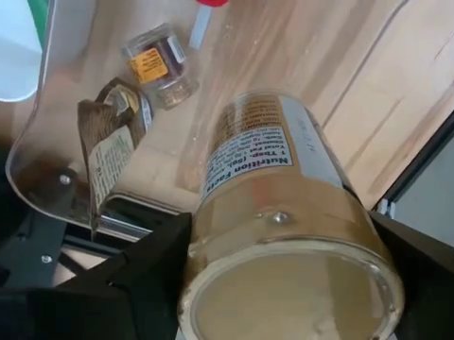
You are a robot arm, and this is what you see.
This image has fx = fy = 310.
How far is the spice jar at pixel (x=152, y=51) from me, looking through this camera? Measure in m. 0.207 m
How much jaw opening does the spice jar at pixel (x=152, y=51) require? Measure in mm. 37 mm
